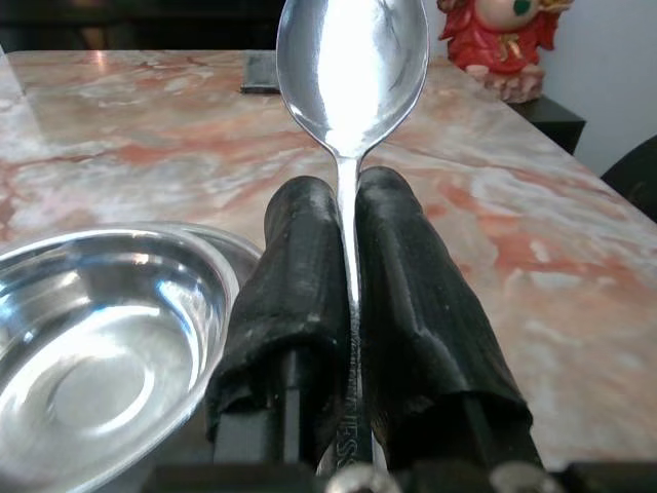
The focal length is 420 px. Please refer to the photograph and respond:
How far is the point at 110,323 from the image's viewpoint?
22.5cm

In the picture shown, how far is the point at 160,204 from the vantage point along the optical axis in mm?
350

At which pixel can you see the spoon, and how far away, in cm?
(351, 62), 11.2 cm

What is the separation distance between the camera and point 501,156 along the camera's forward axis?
1.462ft

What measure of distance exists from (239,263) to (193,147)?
0.874 ft

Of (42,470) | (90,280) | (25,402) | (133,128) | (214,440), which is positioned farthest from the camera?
(133,128)

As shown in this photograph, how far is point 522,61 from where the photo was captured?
1074 mm

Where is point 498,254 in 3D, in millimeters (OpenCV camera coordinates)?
(123, 8, 303)

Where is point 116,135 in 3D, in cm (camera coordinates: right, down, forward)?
(-24.0, -12.2, 47.3)

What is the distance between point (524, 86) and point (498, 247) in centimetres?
95.8

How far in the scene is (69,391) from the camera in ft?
0.664

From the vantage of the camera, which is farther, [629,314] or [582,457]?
[629,314]

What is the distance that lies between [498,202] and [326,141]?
29.2 cm

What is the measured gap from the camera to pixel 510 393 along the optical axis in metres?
0.065

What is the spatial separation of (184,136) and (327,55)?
40.1cm

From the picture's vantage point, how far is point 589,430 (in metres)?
0.194

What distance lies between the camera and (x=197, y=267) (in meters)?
0.214

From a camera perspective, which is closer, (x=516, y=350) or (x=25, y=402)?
(x=25, y=402)
